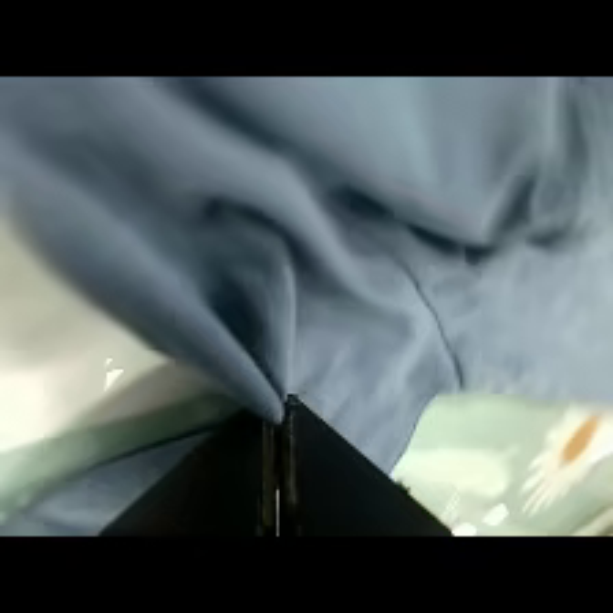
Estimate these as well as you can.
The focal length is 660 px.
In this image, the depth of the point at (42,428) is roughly 0.160 meters.
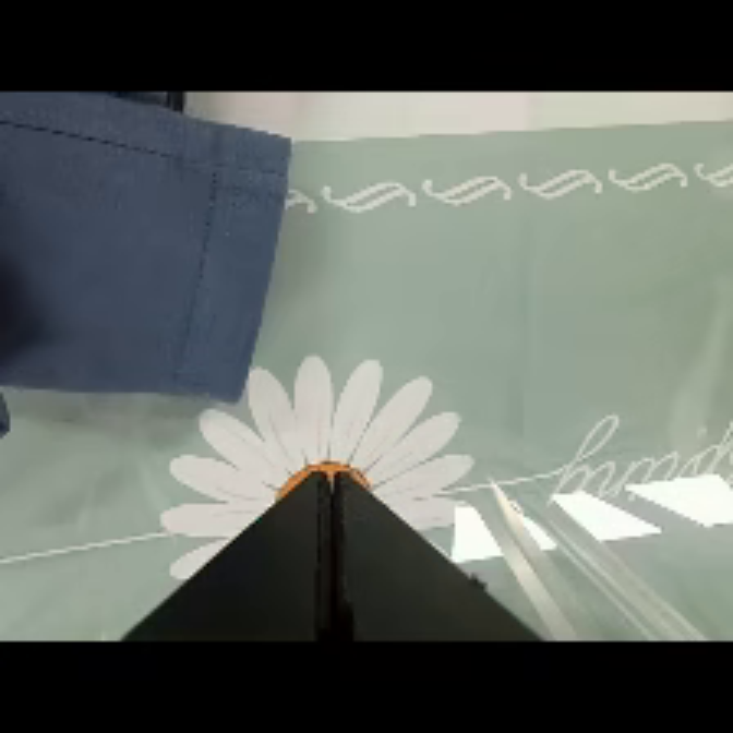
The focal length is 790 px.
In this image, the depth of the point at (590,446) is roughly 0.318 meters.
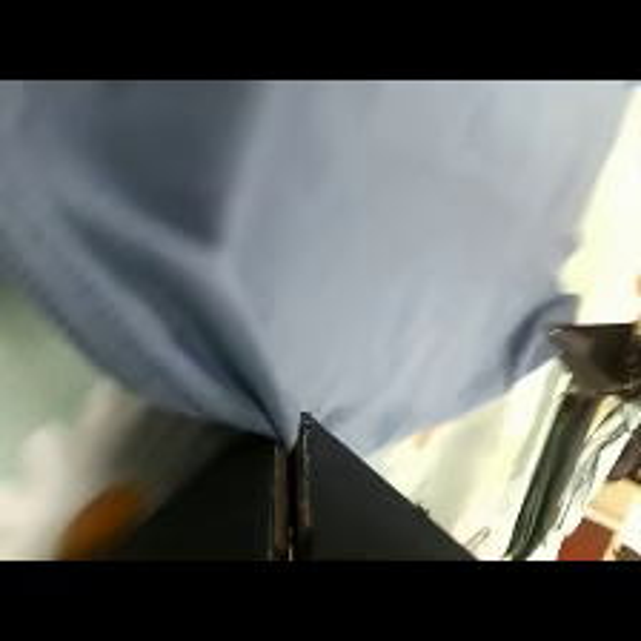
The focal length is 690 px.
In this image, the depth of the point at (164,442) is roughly 0.262 meters.
